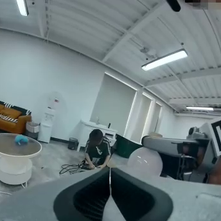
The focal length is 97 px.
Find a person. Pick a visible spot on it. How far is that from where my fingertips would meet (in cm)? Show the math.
Where the fingertips would meet: at (117, 164), depth: about 11.0 cm
Person: at (96, 148), depth: about 179.7 cm
Forward = object depth - fingertip depth = 179.7 - 11.0 = 168.7 cm
Right of the fingertips: about -27.5 cm
Down from the fingertips: about 47.3 cm
Total distance = sqrt(forward^2 + right^2 + down^2) = sqrt(168.7^2 + (-27.5)^2 + 47.3^2) = 177.4 cm
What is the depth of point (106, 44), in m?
2.167
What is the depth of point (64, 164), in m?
1.567
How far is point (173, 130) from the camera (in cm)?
531.5
